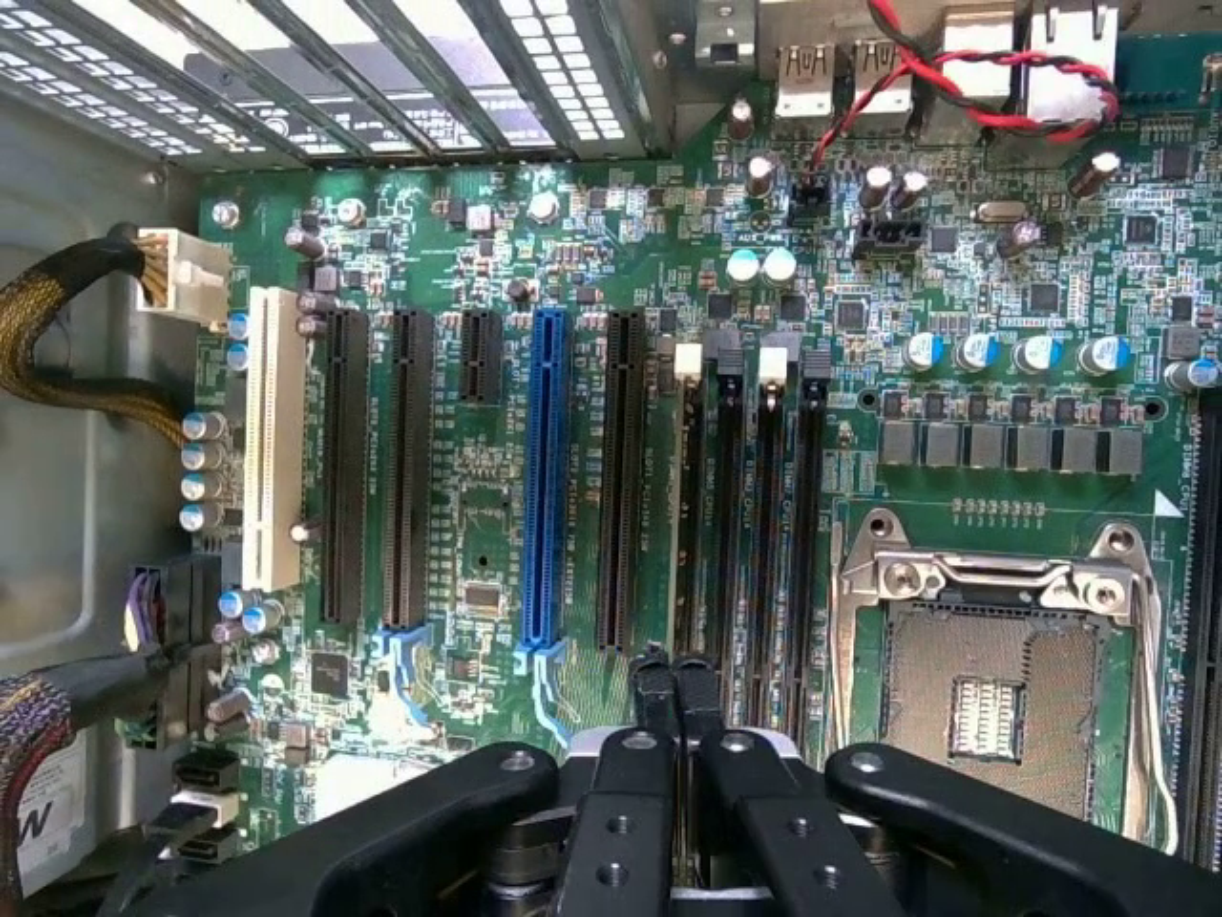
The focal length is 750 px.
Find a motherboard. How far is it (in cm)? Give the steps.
Pixel: (842, 428)
Endpoints: (193, 467), (1196, 467)
Size in pixels = 1196 - 193 = 1003 px
True size ~ 26.9 cm
Distance = focal length * true size / size in pixels = 750 * 26.9 / 1003 = 20.1 cm
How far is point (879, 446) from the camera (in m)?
0.192
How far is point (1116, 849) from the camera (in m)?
0.081
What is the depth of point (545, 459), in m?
0.203
